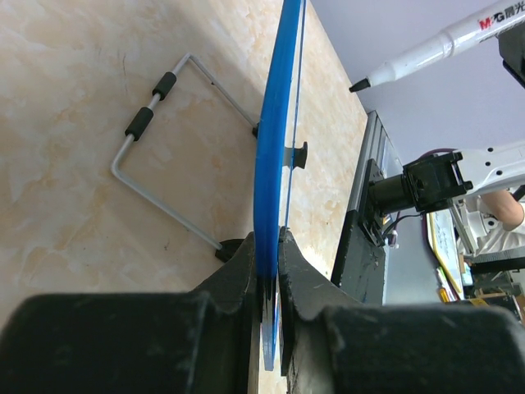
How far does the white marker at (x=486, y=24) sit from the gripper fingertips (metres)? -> 0.114
